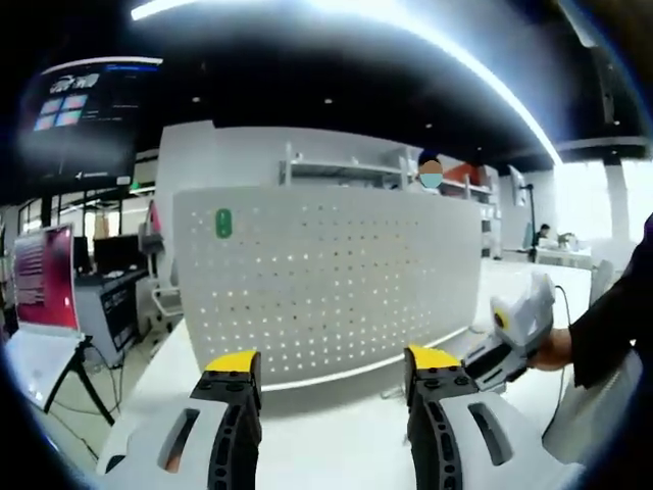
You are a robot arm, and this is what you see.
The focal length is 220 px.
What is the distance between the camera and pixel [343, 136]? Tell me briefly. Close to 2.96 m.
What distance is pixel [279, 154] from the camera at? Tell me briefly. Pixel [279, 154] sits about 2.72 m away.
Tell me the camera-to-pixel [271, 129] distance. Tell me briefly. It's roughly 2.64 m from the lens.
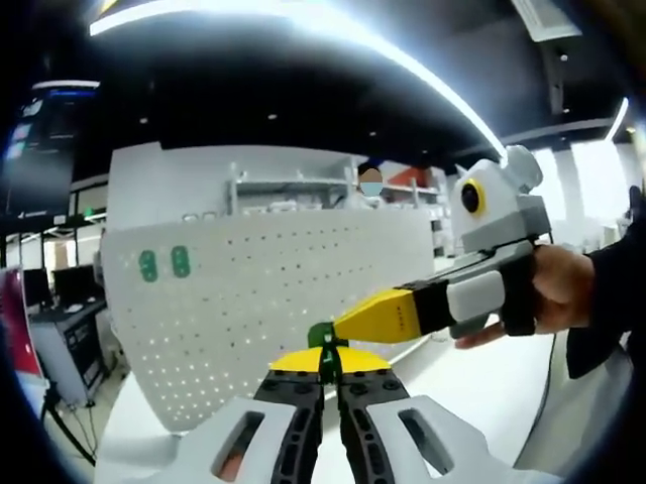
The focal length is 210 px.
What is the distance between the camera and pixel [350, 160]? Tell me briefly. Close to 2.90 m.
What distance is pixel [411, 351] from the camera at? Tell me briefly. Pixel [411, 351] sits about 0.49 m away.
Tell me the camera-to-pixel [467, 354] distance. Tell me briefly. It's roughly 0.40 m from the lens.
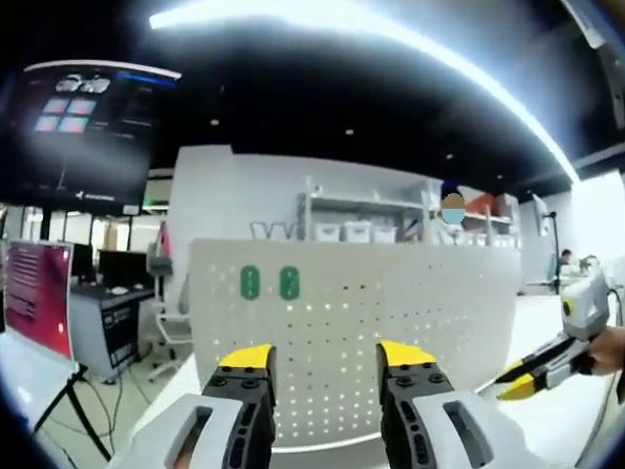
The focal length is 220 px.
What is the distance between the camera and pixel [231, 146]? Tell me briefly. Close to 2.72 m.
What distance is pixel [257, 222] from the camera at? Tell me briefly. Pixel [257, 222] sits about 2.77 m away.
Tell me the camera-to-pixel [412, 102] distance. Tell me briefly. It's roughly 1.93 m from the lens.
